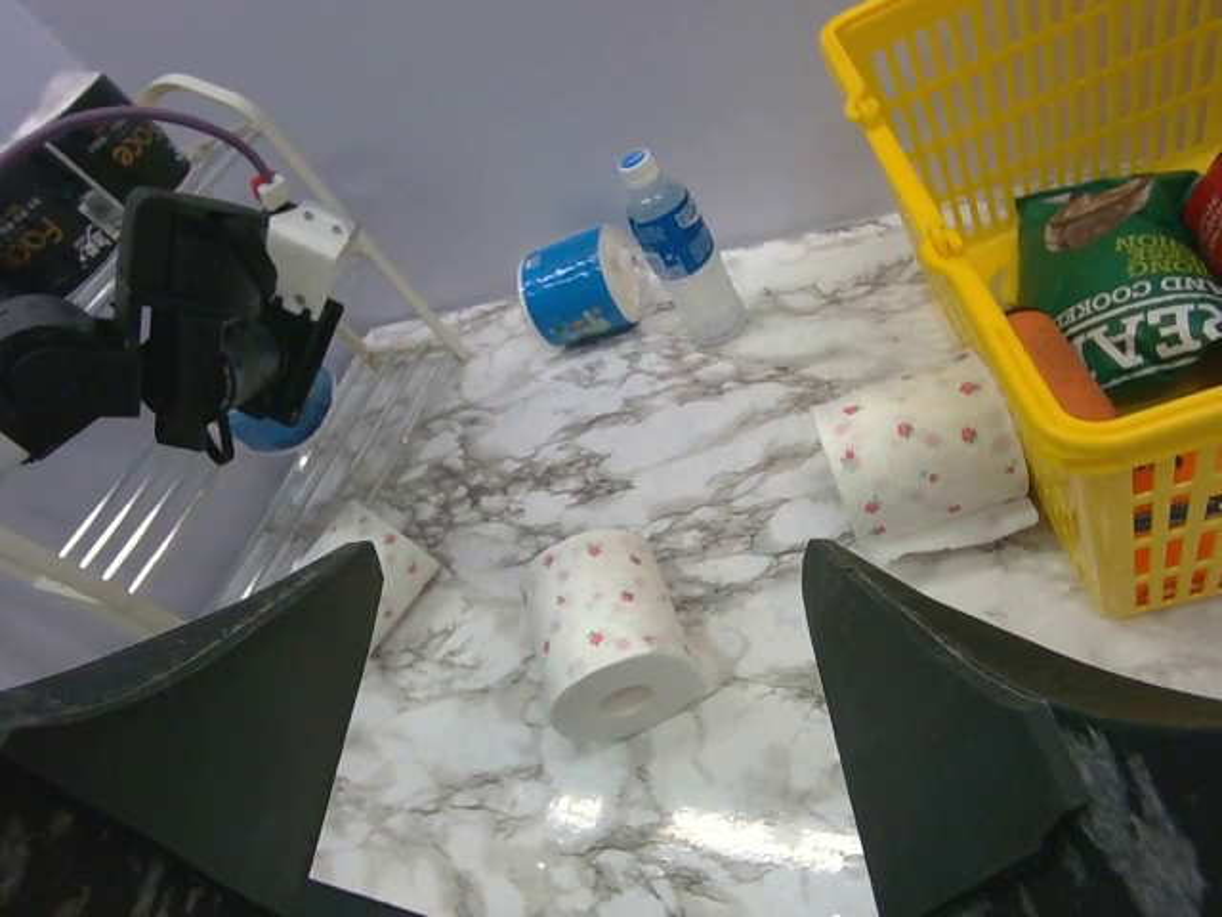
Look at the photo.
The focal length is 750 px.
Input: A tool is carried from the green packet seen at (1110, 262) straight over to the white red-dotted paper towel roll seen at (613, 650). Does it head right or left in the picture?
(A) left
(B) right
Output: (A)
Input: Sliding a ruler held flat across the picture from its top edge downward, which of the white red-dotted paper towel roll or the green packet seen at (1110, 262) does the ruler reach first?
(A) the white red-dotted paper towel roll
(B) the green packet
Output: (B)
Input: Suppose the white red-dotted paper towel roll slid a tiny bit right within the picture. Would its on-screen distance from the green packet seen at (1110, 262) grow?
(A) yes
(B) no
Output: (B)
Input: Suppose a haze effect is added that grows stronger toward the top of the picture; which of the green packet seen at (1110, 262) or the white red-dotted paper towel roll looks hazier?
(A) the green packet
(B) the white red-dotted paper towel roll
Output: (A)
